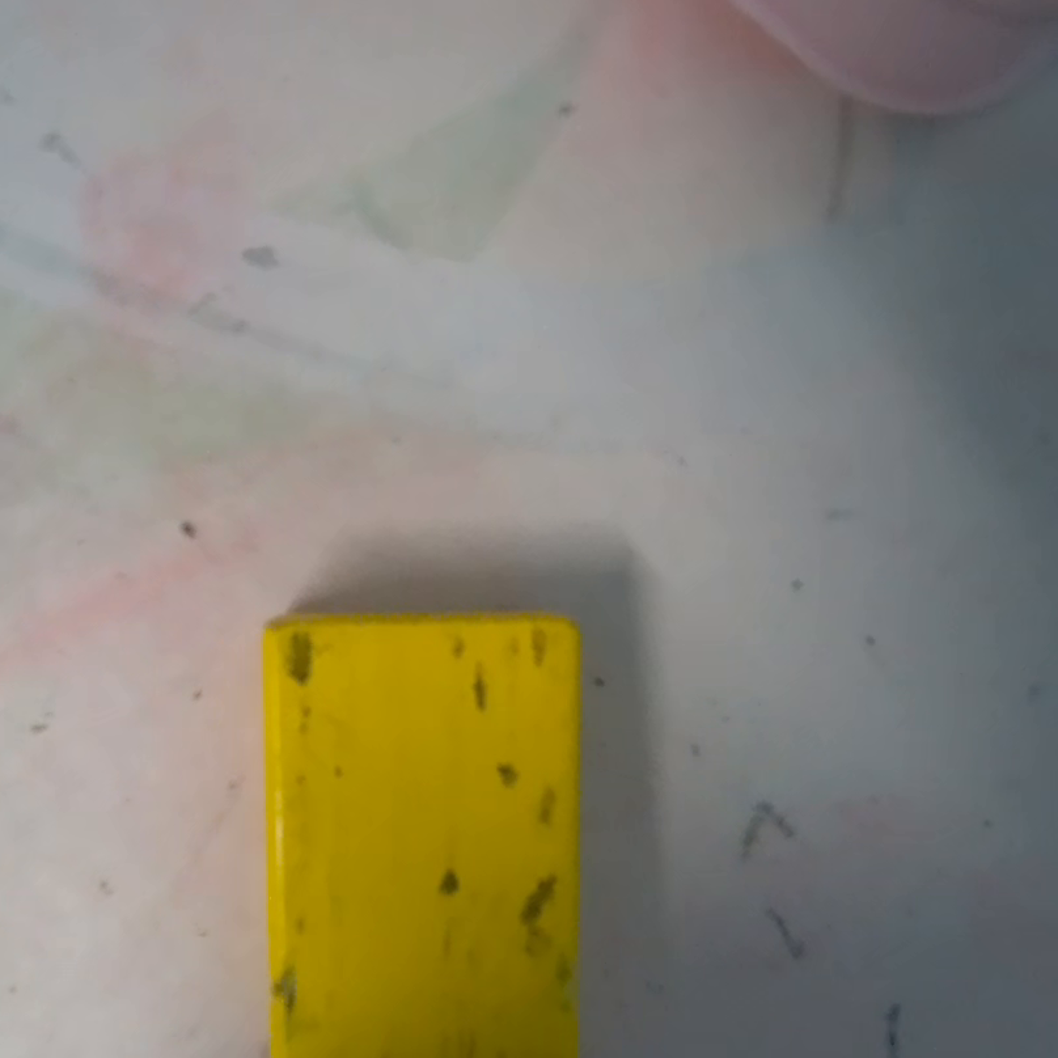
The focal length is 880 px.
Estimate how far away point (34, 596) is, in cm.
9.3
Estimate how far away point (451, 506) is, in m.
0.096
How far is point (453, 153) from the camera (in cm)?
9.4
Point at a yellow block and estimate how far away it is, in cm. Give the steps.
Location: (427, 896)
Edge pixels: (271, 995), (578, 995)
Span in the image = 578 - 271 = 307 px
True span: about 2.9 cm
Depth = focal length * true span / span in the image = 880 * 2.9 / 307 = 8.3 cm
